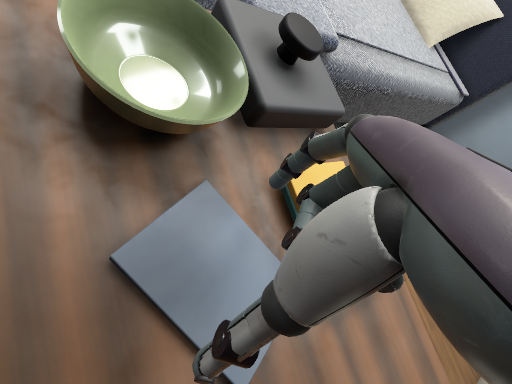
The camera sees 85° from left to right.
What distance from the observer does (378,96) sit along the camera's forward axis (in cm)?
112.5

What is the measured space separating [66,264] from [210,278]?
9.3 cm

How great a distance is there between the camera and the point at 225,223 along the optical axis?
0.770 feet

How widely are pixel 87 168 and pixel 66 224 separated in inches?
1.68

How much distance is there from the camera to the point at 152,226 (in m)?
0.202

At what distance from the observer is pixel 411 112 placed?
145.7cm

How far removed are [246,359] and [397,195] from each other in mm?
97

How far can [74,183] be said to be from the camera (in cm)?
19.3

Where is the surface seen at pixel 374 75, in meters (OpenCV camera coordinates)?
(0.427, -0.420, 1.013)

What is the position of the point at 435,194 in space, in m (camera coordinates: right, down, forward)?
(0.043, 0.001, 0.068)

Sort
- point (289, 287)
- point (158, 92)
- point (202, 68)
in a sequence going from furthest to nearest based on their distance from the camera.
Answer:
point (202, 68) → point (158, 92) → point (289, 287)

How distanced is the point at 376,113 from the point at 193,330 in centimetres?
134.1

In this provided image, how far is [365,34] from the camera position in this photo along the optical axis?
1.065 metres

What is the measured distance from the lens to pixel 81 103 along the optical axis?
0.710 ft

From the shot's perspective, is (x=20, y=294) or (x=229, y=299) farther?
(x=229, y=299)

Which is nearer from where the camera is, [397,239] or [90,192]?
[397,239]

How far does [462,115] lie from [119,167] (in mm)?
2188

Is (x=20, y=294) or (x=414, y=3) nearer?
(x=20, y=294)

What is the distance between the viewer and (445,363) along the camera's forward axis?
1.666 metres

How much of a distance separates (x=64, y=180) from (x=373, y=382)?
1.026ft

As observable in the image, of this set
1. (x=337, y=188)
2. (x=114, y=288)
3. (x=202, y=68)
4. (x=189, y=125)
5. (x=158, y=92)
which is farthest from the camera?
(x=202, y=68)

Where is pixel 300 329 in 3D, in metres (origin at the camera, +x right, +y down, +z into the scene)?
(0.016, 0.050, 0.102)

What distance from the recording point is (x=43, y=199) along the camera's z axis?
18.0 centimetres
